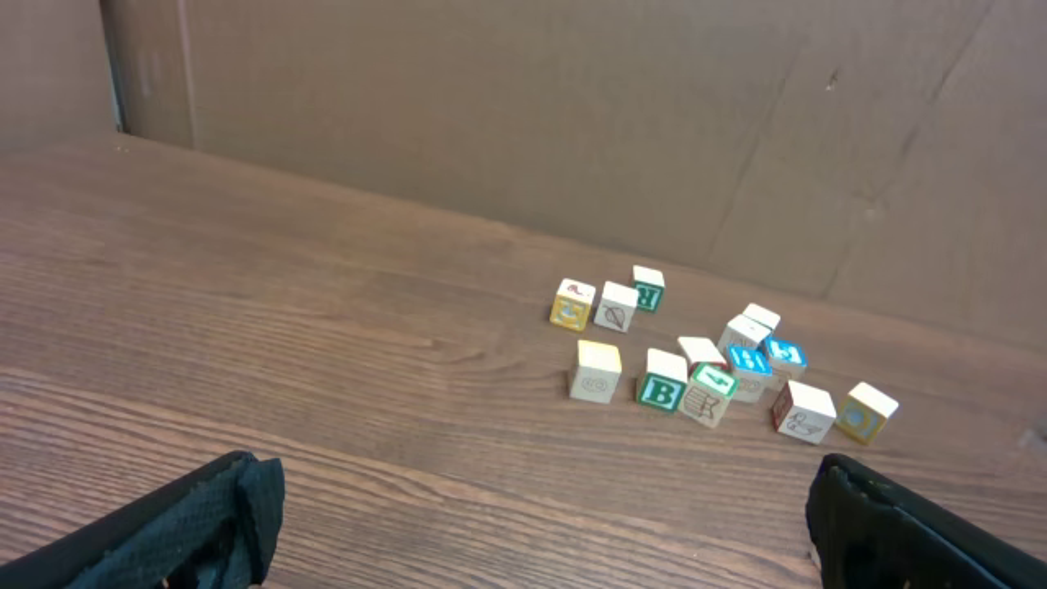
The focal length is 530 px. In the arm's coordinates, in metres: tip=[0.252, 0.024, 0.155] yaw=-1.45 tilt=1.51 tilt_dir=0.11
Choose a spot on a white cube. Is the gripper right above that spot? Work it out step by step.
White cube: pixel (805, 409)
Spot straight below the gripper: below the image
Offset right in the image ≈ 0.234 m
Offset up in the image ≈ 0.224 m
Image right, in the arm's axes = (cos(yaw), sin(yaw)) = (cos(-1.45), sin(-1.45)) = (0.121, -0.993)
Image up, in the arm's axes = (-sin(yaw), cos(yaw)) = (0.993, 0.121)
Move = offset right × image right + offset up × image up = 0.234 × (0.121, -0.993) + 0.224 × (0.993, 0.121) = (0.251, -0.205) m
Goal = tip + move = (0.252, 0.024) + (0.251, -0.205) = (0.503, -0.181) m
Distance to move = √(0.251² + (-0.205)²) = 0.324 m
Lined up (within 0.02 m)? 0.324 ≥ 0.02, so no
